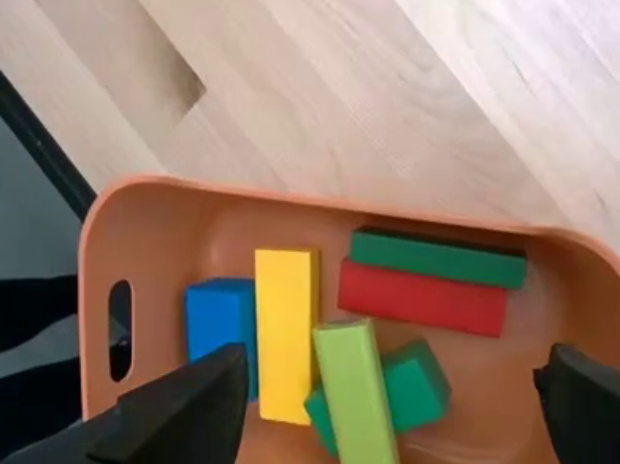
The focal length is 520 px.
### If the yellow block @ (286, 266) were moved farther out on its current side of the gripper, which way would it go in the image, right or left?
left

### If the orange tray @ (173, 232) were pushed a little toward the right edge of the frame, would it get farther from the centre?
no

### If something is placed just left of the blue block @ (218, 298) in the picture, is it on the side of the blue block @ (218, 298) that faces the long red block @ (387, 293)?
no

